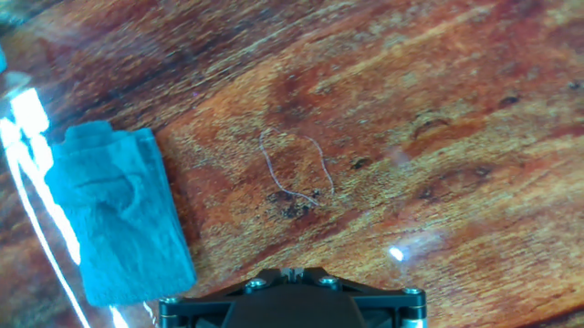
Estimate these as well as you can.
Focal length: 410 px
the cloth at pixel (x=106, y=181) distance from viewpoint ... 42.9 cm
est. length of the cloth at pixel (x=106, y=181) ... 20.1 cm
